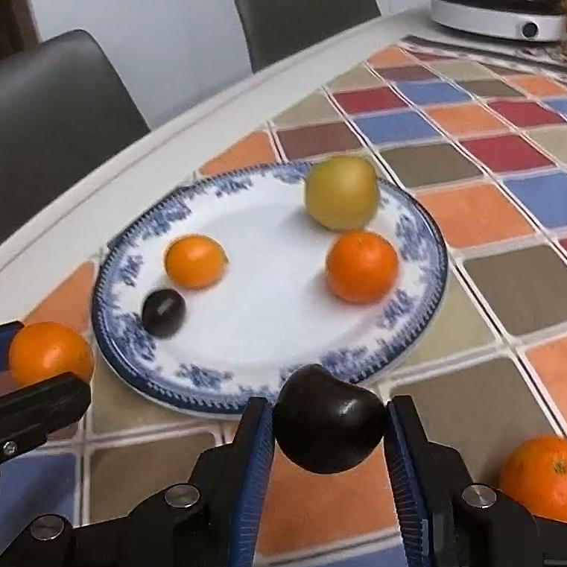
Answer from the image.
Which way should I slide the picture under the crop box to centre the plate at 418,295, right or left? Left.
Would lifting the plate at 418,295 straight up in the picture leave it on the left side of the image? No.
